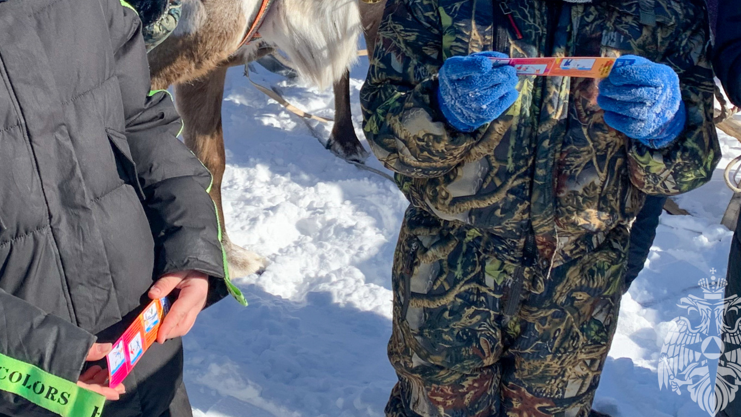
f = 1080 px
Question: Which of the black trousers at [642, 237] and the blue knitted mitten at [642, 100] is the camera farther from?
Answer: black trousers

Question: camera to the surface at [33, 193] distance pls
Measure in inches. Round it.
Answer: 50

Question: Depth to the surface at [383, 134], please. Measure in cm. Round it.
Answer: 144

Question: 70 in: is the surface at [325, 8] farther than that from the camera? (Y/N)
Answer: Y

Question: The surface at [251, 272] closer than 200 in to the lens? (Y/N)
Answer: Y

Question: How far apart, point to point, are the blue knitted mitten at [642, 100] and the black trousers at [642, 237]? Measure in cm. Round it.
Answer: 72

